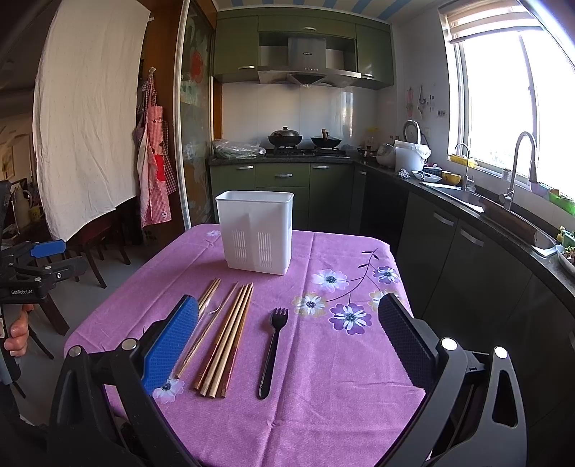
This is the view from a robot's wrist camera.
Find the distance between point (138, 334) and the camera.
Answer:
0.280 m
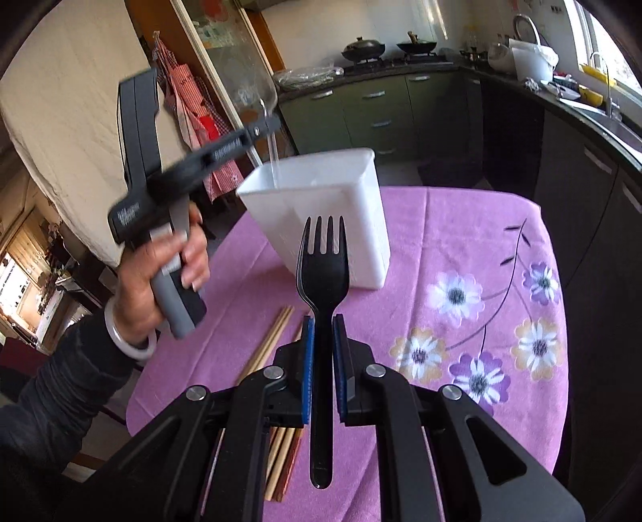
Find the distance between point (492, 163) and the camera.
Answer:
1.114 m
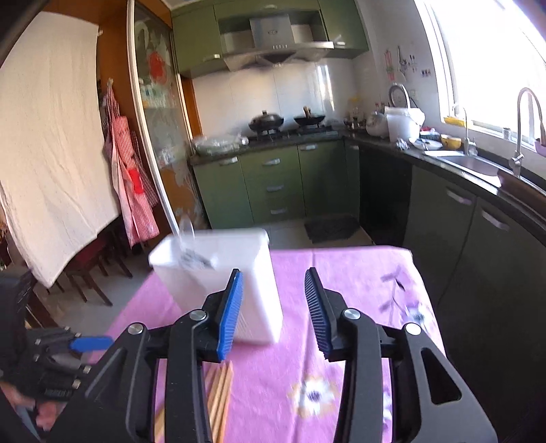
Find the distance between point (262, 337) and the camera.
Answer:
0.255 m
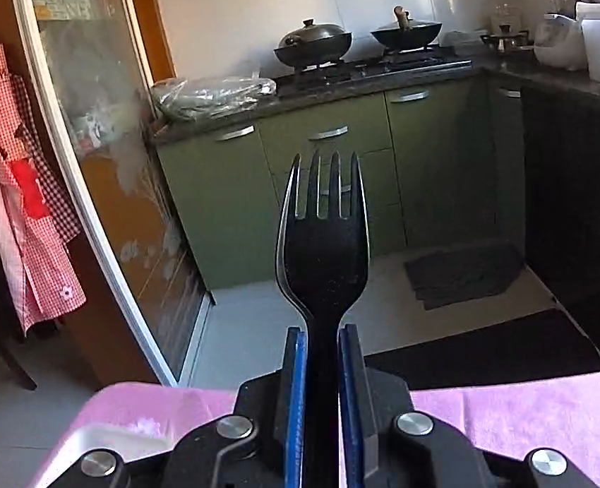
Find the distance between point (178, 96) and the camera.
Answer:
1.537 m
